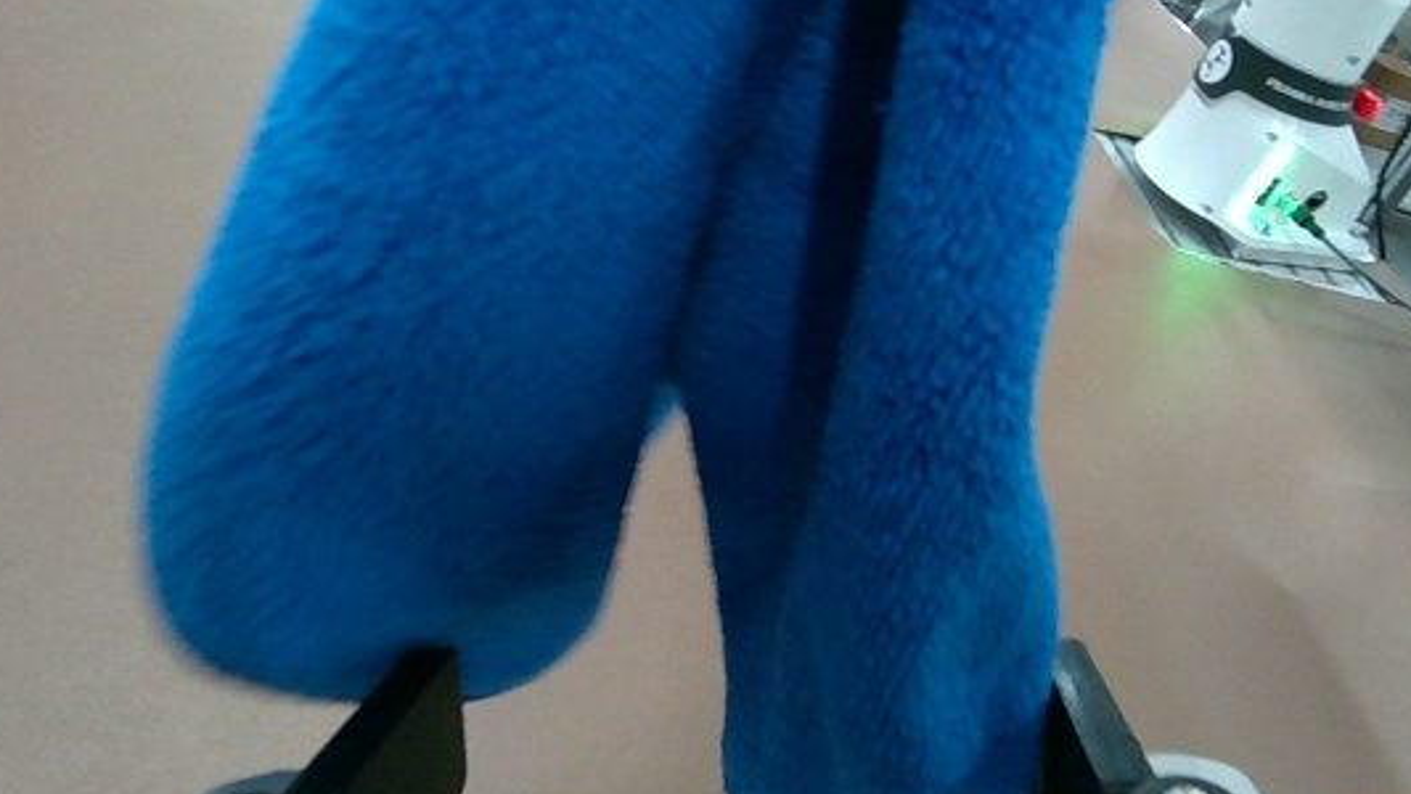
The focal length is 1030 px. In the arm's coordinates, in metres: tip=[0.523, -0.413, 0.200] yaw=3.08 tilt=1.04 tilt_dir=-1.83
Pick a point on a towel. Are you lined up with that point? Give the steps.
Towel: at (686, 83)
Spot straight below the gripper: (751, 668)
Error right in the image ≈ -0.034 m
Error up in the image ≈ 0.010 m
Image right, in the arm's axes = (cos(yaw), sin(yaw)) = (cos(3.08), sin(3.08)) = (-0.998, 0.062)
Image up, in the arm's axes = (-sin(yaw), cos(yaw)) = (-0.062, -0.998)
Move = error right × image right + error up × image up = -0.034 × (-0.998, 0.062) + 0.010 × (-0.062, -0.998) = (0.033, -0.012) m
Goal = tip + move = (0.523, -0.413) + (0.033, -0.012) = (0.556, -0.425) m
Distance to move = √(0.033² + (-0.012)²) = 0.035 m
Lined up (within 0.02 m)? 0.035 ≥ 0.02, so no
